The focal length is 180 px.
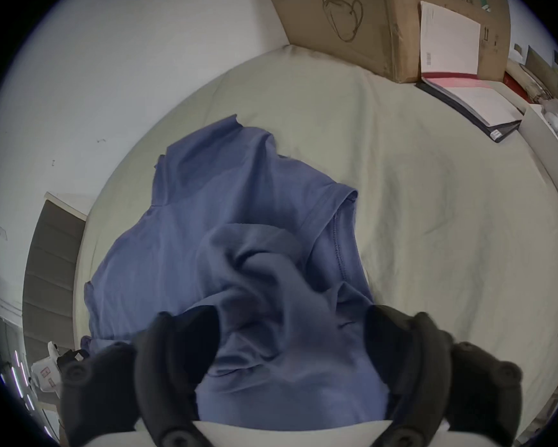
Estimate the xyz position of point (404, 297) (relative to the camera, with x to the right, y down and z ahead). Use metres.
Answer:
(0.090, 0.053, 0.103)

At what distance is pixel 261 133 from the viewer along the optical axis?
0.22m

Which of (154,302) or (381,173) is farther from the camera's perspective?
(154,302)

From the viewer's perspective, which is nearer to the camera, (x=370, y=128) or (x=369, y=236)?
(x=369, y=236)

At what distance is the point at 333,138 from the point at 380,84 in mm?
163

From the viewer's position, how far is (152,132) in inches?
21.51

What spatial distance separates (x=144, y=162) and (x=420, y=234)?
60.7 centimetres

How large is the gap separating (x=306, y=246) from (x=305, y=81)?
310 mm

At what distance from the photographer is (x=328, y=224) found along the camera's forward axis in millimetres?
144

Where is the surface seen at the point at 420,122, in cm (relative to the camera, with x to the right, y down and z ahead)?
(16.8, -12.5, 15.3)

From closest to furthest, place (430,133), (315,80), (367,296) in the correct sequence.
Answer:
(367,296) → (430,133) → (315,80)

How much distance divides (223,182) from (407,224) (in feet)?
0.64

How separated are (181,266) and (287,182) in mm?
149

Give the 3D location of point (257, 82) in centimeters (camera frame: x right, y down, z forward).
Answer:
(-5.5, -32.5, 34.0)

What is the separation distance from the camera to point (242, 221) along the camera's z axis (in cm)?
17.8

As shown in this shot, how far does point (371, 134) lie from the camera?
0.553 feet

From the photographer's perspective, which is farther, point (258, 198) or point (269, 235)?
point (258, 198)

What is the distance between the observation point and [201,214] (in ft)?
0.65

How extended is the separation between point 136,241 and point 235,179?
0.672ft

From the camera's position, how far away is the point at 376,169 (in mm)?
151

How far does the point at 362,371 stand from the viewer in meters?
0.09

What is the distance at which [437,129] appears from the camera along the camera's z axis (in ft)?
0.46

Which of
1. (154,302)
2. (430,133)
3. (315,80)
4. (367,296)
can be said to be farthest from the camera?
(315,80)
